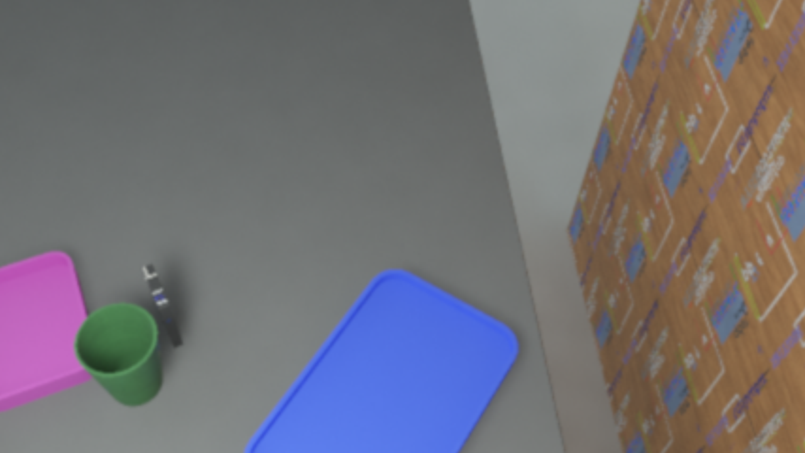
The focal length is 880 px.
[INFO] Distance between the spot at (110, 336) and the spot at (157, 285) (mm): 74
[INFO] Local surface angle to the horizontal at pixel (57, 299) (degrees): 0
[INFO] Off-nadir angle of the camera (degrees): 35
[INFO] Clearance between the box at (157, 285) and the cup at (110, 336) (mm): 14
